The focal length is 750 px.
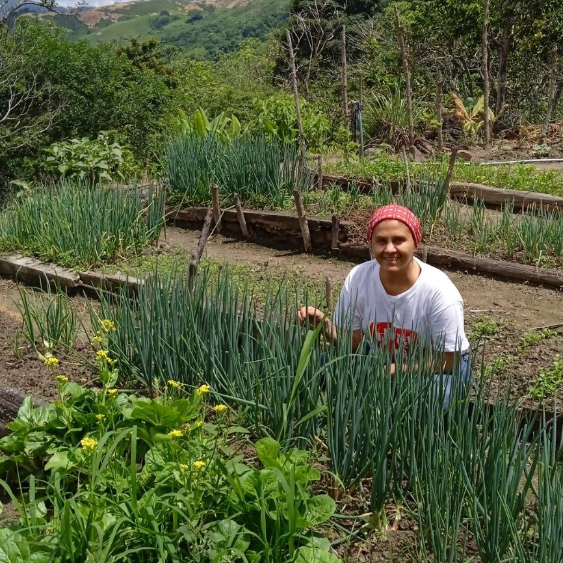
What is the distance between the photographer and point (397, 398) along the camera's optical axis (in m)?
2.38

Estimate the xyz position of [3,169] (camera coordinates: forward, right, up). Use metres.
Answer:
(15.54, -5.72, 2.31)

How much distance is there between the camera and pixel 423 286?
3.05 meters

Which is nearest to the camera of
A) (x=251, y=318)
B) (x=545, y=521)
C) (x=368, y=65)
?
(x=545, y=521)

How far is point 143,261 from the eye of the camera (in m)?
5.81

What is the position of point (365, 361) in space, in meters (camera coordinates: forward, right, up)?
(2.50, 0.28, -0.26)

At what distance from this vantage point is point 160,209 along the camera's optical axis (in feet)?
20.7

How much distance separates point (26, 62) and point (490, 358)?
543 inches

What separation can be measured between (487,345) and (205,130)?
5382 millimetres

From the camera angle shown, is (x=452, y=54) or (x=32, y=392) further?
(x=452, y=54)

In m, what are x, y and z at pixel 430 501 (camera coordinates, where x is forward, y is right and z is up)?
(2.02, 0.40, -0.59)

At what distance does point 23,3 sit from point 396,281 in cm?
1440

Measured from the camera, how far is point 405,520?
2364 mm

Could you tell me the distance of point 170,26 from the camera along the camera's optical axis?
239ft

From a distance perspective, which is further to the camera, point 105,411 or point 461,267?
point 461,267

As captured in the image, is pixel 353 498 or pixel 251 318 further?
pixel 251 318

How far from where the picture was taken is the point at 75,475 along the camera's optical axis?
8.04ft

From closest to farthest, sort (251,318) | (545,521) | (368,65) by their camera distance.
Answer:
(545,521), (251,318), (368,65)

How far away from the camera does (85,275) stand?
17.3 feet

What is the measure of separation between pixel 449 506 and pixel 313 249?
4.30 meters

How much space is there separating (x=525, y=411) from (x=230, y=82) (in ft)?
67.3

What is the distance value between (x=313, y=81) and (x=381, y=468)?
1620 cm

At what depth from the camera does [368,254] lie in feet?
19.0
